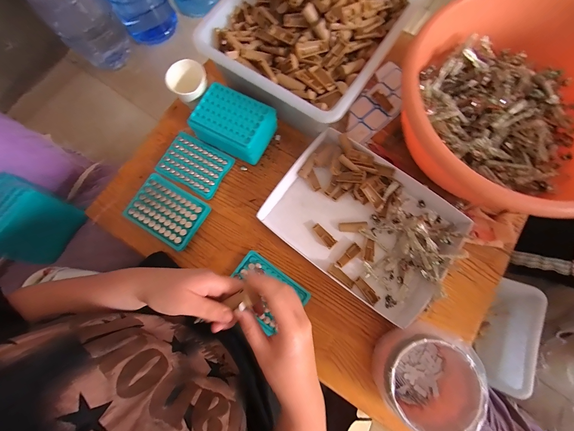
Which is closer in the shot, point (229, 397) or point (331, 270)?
point (229, 397)

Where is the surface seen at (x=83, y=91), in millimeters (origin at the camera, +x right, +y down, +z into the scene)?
(-991, -605, 1193)

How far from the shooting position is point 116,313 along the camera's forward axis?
0.286 meters

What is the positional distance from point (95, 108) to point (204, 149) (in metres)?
1.219

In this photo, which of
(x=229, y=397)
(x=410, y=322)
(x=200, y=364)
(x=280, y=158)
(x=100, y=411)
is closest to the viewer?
(x=100, y=411)

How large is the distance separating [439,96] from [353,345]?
451mm

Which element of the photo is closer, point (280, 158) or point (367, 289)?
point (367, 289)

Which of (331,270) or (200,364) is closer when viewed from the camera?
(200,364)

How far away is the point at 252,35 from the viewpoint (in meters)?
0.425

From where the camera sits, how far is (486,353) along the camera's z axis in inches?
25.98

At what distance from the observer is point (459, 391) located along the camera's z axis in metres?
0.340

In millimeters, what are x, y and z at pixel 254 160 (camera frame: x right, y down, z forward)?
(-60, -104, 459)

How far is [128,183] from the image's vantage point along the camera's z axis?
18.60 inches

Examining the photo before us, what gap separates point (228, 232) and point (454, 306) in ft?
1.359

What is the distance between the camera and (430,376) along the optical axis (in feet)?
1.224

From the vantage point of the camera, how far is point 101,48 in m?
1.101

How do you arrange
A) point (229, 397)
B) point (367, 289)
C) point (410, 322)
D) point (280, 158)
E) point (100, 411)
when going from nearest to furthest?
point (100, 411)
point (229, 397)
point (410, 322)
point (367, 289)
point (280, 158)

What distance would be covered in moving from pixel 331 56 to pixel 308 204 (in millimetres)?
245

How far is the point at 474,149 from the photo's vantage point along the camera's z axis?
395 millimetres

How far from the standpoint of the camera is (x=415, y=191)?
423mm

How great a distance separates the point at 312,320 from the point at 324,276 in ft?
0.250

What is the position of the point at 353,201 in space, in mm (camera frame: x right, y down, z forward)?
(121, -26, 445)

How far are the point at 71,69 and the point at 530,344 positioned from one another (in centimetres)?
194.8
